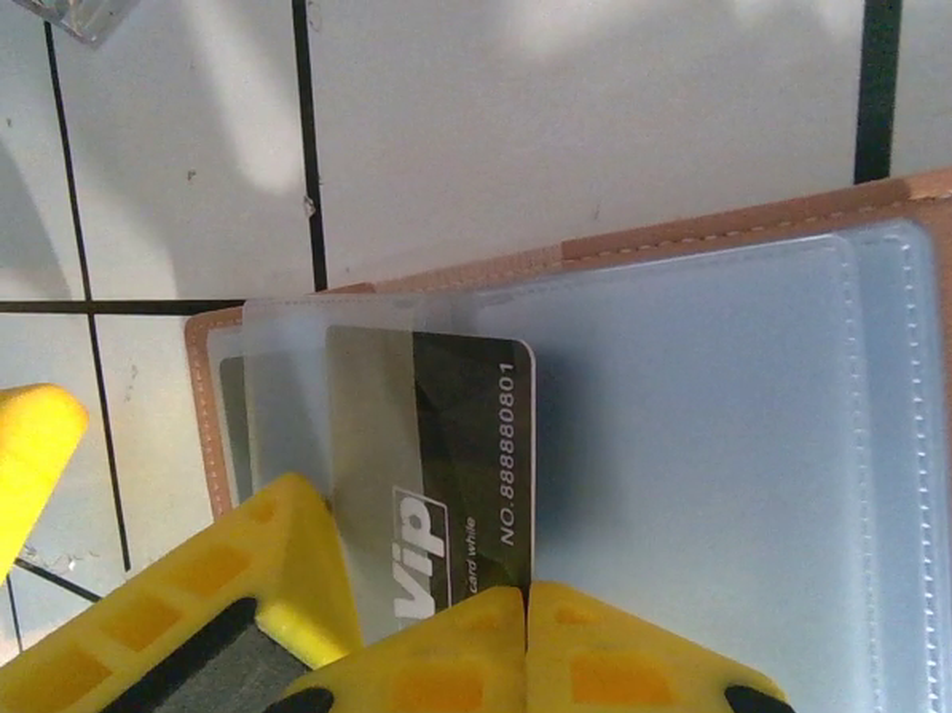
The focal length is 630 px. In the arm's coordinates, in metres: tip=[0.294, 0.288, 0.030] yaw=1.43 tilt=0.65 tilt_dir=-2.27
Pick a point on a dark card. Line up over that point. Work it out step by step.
Dark card: at (455, 463)
Spot straight below the gripper: (564, 589)
Offset right in the picture ≈ -0.012 m
Offset up in the picture ≈ 0.022 m
Picture right, in the arm's axes = (cos(yaw), sin(yaw)) = (cos(1.43), sin(1.43)) = (0.140, 0.990)
Picture up, in the arm's axes = (-sin(yaw), cos(yaw)) = (-0.990, 0.140)
Move = offset right × picture right + offset up × picture up = -0.012 × (0.140, 0.990) + 0.022 × (-0.990, 0.140) = (-0.023, -0.009) m
New position = tip + move = (0.294, 0.288) + (-0.023, -0.009) = (0.271, 0.279) m
Length of the move = √((-0.023)² + (-0.009)²) = 0.025 m
Already lined up (within 0.02 m)? 0.025 ≥ 0.02, so no
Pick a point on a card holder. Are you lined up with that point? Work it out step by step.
Card holder: at (718, 433)
Spot straight below the gripper: (564, 589)
Offset right in the picture ≈ 0.024 m
Offset up in the picture ≈ 0.029 m
Picture right, in the arm's axes = (cos(yaw), sin(yaw)) = (cos(1.43), sin(1.43)) = (0.140, 0.990)
Picture up, in the arm's axes = (-sin(yaw), cos(yaw)) = (-0.990, 0.140)
Move = offset right × picture right + offset up × picture up = 0.024 × (0.140, 0.990) + 0.029 × (-0.990, 0.140) = (-0.025, 0.028) m
New position = tip + move = (0.294, 0.288) + (-0.025, 0.028) = (0.269, 0.316) m
Length of the move = √((-0.025)² + 0.028²) = 0.038 m
Lined up (within 0.02 m)? 0.038 ≥ 0.02, so no
